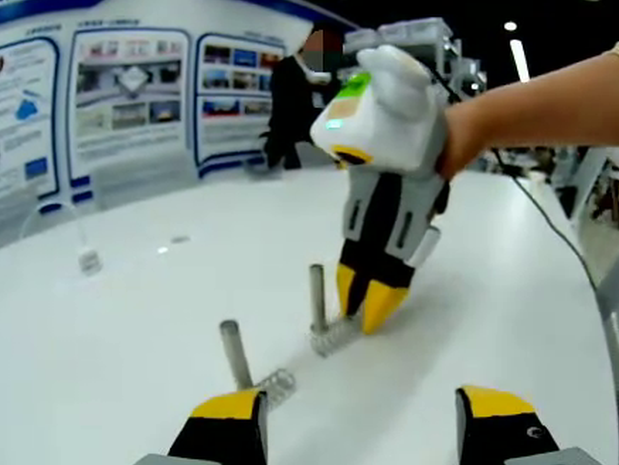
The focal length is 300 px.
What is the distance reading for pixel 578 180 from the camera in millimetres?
875

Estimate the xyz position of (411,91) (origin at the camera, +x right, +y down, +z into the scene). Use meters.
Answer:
(0.055, -0.082, 0.152)

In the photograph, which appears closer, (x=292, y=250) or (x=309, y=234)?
(x=292, y=250)

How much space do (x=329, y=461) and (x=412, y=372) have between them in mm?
93

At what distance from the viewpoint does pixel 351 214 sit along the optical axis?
243mm

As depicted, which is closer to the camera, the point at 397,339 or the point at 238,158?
the point at 397,339

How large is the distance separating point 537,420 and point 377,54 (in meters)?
0.192

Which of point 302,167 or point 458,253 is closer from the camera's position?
point 458,253

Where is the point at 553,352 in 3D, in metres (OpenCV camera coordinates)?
(0.202, 0.100, 0.176)

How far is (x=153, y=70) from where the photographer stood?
1.738 meters

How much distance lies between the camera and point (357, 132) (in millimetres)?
168

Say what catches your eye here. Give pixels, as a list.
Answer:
- person (284,116)

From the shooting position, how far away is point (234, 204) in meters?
0.748

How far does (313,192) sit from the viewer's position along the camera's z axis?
85.4 cm

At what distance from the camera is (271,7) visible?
2.260 metres

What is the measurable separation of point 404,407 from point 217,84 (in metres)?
2.535

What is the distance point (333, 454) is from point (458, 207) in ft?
2.139

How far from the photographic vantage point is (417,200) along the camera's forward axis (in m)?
0.198
